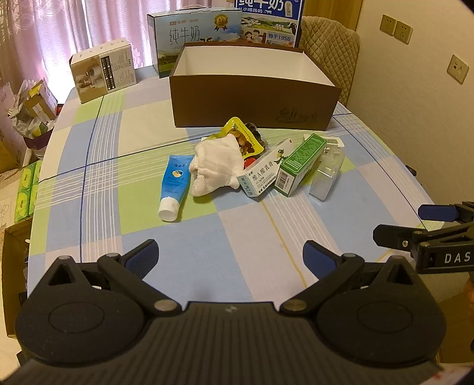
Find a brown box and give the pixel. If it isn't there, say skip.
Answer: 252,98
